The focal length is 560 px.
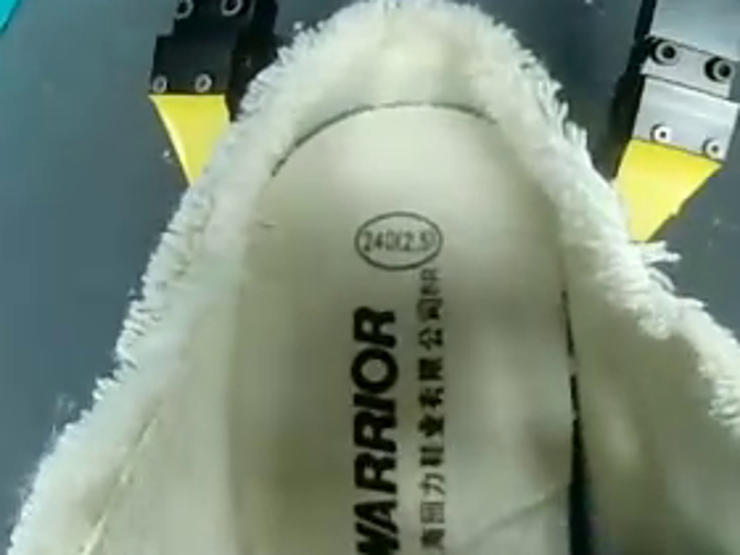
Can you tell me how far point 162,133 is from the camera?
14.9cm

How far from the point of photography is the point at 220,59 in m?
0.108

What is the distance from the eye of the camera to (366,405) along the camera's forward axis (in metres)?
0.107

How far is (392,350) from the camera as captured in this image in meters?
0.108

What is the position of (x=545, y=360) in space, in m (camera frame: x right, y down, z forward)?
(0.033, 0.016, 0.101)

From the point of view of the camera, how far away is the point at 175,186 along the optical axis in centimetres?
14.5

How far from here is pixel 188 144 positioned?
113 mm

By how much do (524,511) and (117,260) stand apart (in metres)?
0.119

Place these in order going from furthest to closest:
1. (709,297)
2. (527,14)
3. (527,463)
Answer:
(527,14) → (709,297) → (527,463)

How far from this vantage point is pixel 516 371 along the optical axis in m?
0.102

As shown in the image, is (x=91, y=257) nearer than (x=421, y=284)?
No

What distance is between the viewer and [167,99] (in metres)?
0.111

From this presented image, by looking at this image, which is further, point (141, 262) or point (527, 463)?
point (141, 262)

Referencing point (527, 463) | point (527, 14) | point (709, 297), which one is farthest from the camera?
point (527, 14)

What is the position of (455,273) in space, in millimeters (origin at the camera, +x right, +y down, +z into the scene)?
(17, -1, 109)

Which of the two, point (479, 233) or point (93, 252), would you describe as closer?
point (479, 233)

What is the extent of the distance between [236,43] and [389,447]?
88 millimetres

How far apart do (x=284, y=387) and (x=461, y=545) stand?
4.7cm

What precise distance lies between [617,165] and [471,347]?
47mm

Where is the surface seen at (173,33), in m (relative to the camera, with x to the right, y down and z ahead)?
(-0.046, -0.054, 0.109)

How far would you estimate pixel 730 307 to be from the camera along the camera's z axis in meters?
0.126

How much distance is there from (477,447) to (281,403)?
0.040 meters

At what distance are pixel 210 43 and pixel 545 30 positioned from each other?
9.7cm
